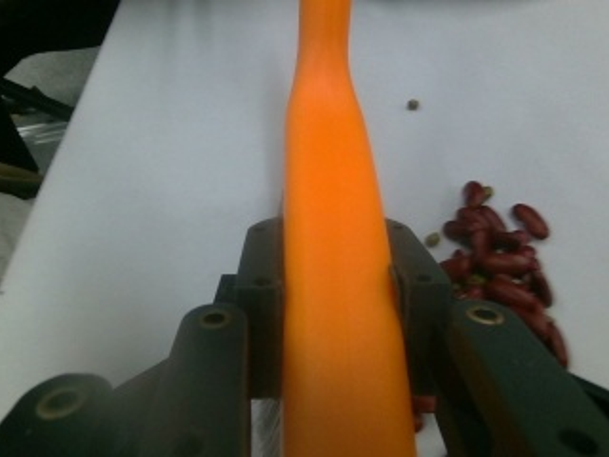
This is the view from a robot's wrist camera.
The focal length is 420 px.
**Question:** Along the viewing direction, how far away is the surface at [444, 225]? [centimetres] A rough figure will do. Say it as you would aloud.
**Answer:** Sixteen centimetres.

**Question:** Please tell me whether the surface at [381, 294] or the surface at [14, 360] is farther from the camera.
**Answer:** The surface at [14, 360].

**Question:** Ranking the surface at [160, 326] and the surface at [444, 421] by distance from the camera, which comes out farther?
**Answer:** The surface at [160, 326].

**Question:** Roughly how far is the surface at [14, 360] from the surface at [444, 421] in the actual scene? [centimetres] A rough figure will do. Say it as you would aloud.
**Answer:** Sixteen centimetres.

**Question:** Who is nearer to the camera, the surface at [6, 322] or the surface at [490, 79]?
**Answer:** The surface at [6, 322].

